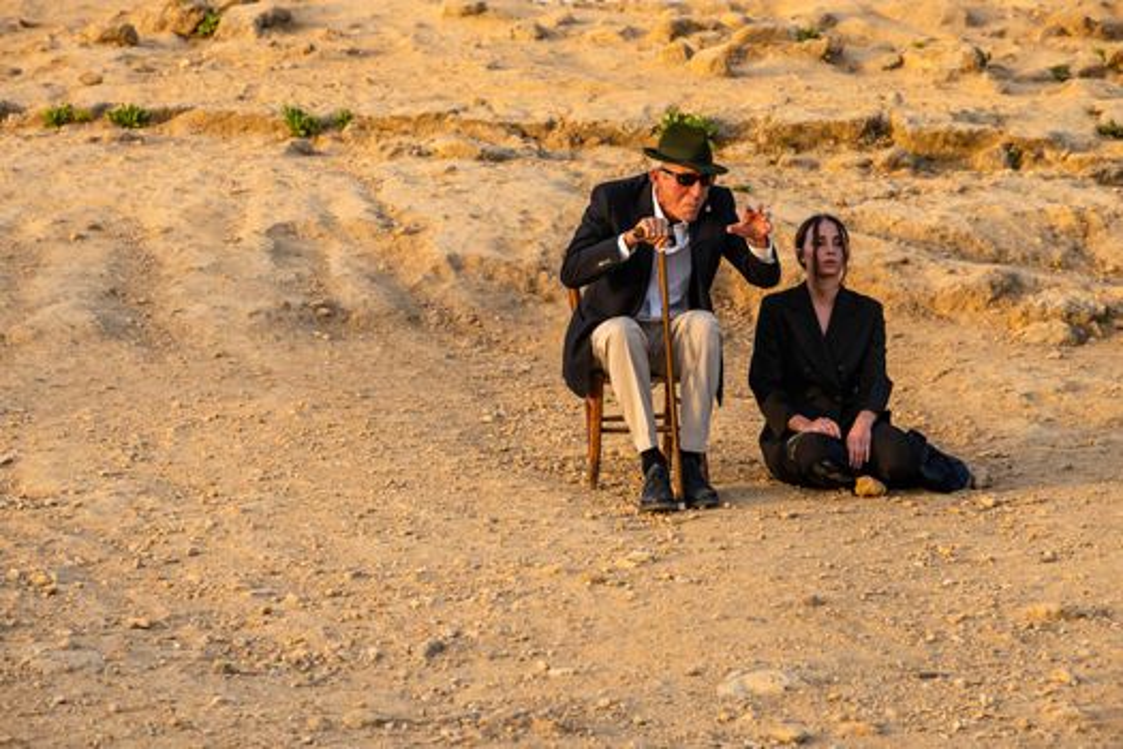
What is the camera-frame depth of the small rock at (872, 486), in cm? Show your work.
Opposite edges: (853, 490), (887, 490)
Physical span across the line of sight ≈ 13.6 cm
Apparent span = 887 - 853 = 34 px
Focal length ≈ 2380 px
Distance = focal length * physical span / apparent span = 2380 * 13.6 / 34 = 952.0 cm
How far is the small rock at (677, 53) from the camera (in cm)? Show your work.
Opposite edges: (660, 51), (696, 51)
Physical span across the line of sight ≈ 23.0 cm
Apparent span = 696 - 660 = 36 px
Distance = focal length * physical span / apparent span = 2380 * 23.0 / 36 = 1520.6 cm
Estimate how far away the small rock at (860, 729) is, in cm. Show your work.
Opposite edges: (835, 728), (880, 729)
Physical span across the line of sight ≈ 12.8 cm
Apparent span = sqrt((880 - 835)^2 + (729 - 728)^2) = 45 px
Distance = focal length * physical span / apparent span = 2380 * 12.8 / 45 = 677.0 cm
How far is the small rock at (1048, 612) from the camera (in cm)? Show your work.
Opposite edges: (1021, 616), (1076, 609)
Physical span across the line of sight ≈ 17.9 cm
Apparent span = sqrt((1076 - 1021)^2 + (616 - 609)^2) = 55 px
Distance = focal length * physical span / apparent span = 2380 * 17.9 / 55 = 774.6 cm
